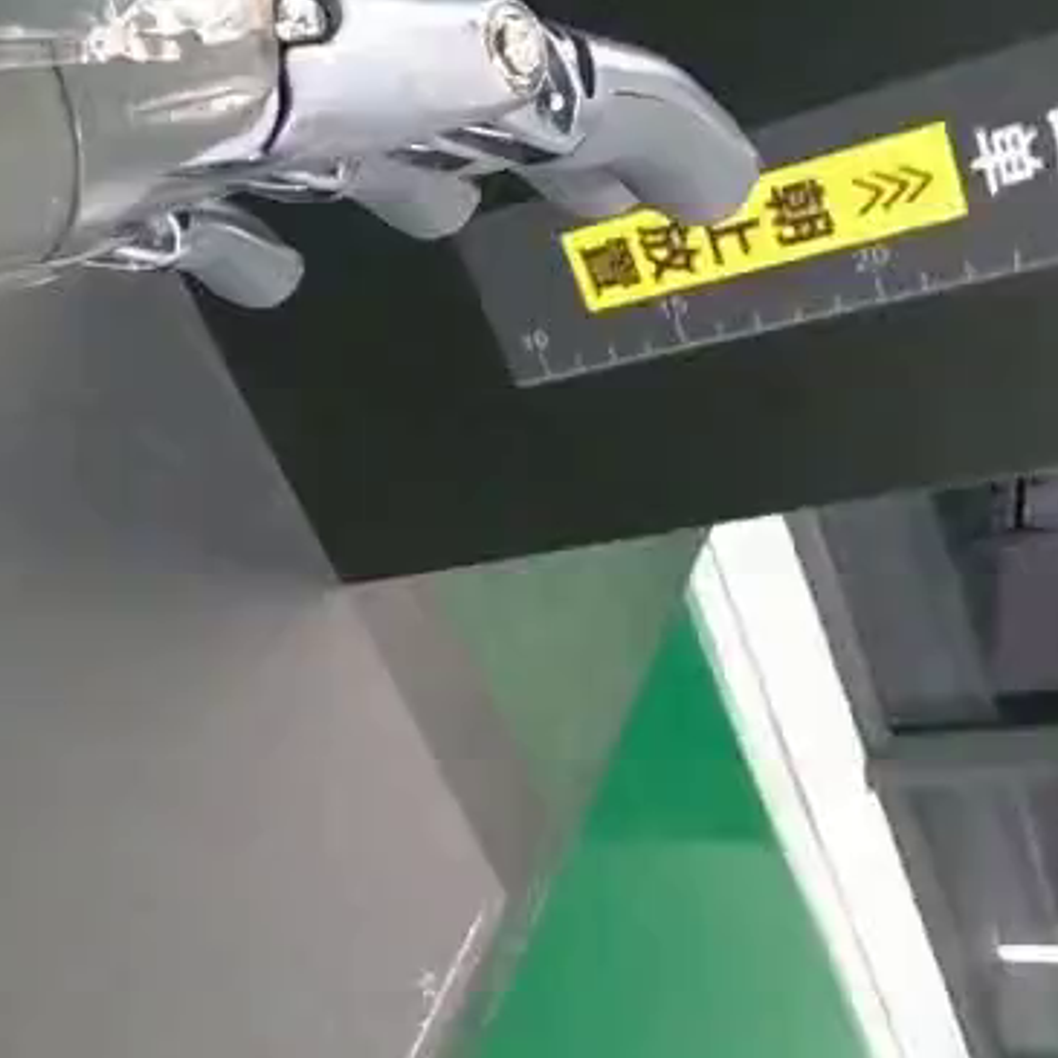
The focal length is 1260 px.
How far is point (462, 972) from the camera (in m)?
0.412
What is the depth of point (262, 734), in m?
0.350
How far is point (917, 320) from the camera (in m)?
0.270
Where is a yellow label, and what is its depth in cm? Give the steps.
Location: (876, 189)
Edges: (577, 279), (957, 167)
Span in the image = √((957 − 577)² + (279 − 167)²) = 396 px
Physical span ≈ 8.6 cm
Distance from the camera = focal length × physical span / span in the image = 1260 × 8.6 / 396 = 27.4 cm
